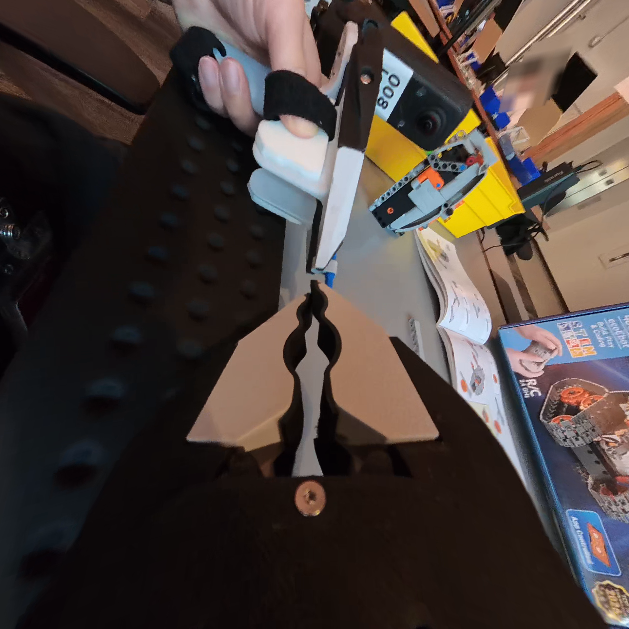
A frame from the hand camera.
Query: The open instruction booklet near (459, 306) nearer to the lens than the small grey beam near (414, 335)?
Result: no
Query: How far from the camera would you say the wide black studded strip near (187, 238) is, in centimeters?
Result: It's 14 centimeters away.
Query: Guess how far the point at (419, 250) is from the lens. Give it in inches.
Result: 15 inches from the camera.
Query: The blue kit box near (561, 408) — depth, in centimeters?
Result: Maybe 33 centimeters.
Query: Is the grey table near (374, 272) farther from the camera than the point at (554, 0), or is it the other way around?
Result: Looks like the point at (554, 0).
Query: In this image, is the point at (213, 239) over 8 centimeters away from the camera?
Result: yes
